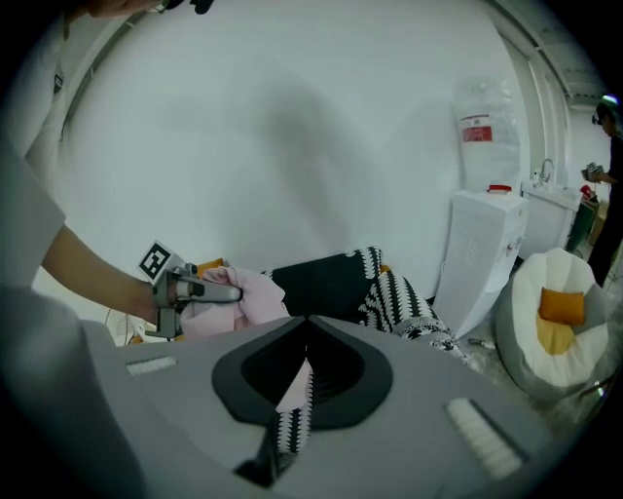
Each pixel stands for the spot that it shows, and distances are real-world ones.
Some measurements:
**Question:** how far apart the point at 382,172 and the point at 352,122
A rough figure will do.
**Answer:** About 23 centimetres apart.

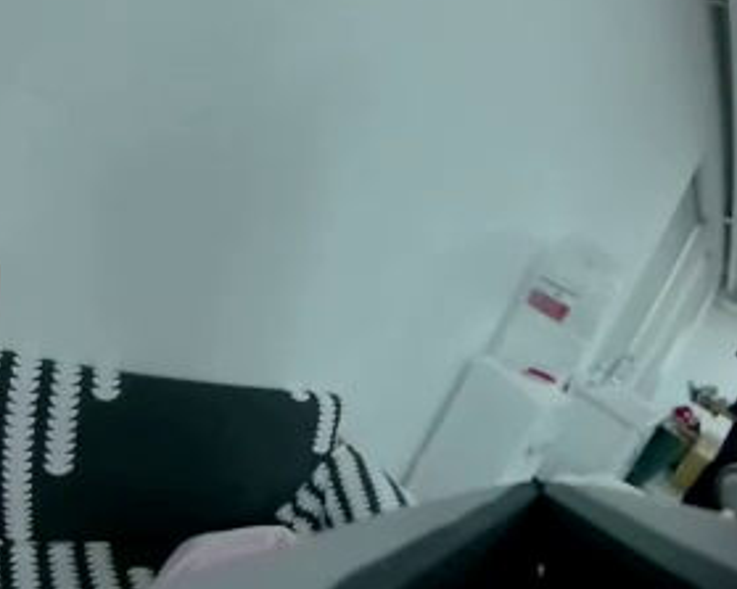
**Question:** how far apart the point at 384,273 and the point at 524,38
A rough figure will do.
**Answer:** About 71 centimetres apart.

